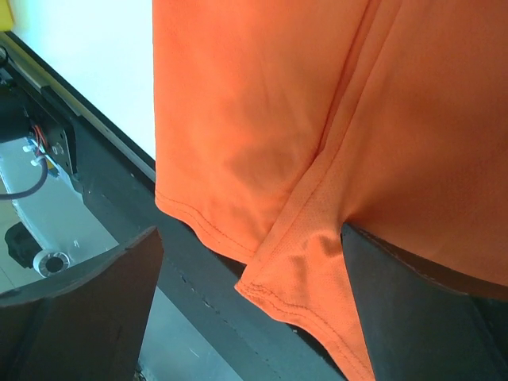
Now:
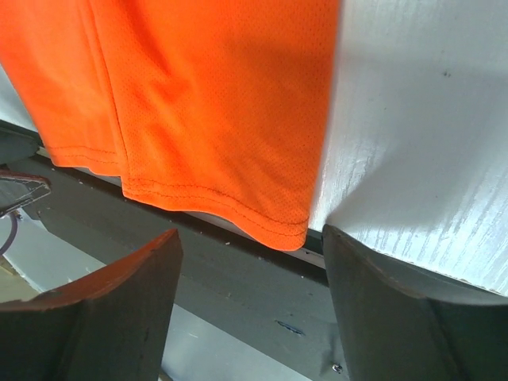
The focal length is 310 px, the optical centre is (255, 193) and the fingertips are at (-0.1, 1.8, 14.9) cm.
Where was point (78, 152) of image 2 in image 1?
[190, 211]
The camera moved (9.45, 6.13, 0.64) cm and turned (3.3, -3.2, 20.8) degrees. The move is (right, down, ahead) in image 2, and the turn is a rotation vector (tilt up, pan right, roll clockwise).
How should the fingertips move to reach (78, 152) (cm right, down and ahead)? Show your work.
In image 1: (190, 211)
Lens distortion: small
With the camera's turn undone = (190, 211) rotated by (-3.3, 3.2, -20.8) degrees = (221, 247)
Parallax in x = 221 - 78 = 143 px
Pixels from centre = 221 - 255 = -34 px
Depth = (focal length · move right - pixels from centre · move ahead) / parallax = (310 · 9.45 - (-34) · 0.64) / 143 = (2929.5 - (-21.76)) / 143 = 2951.26 / 143 = 20.6 cm
Right of the camera ≈ -11.9 cm
Down from the camera ≈ -2.8 cm
From the fingertips = (right, down, depth) - fingertips = (-11.9, -2.8, 20.6) - (-0.1, 1.8, 14.9) = (-11.8, -4.6, 5.7) cm
Would closing now pinch that exact spot? no
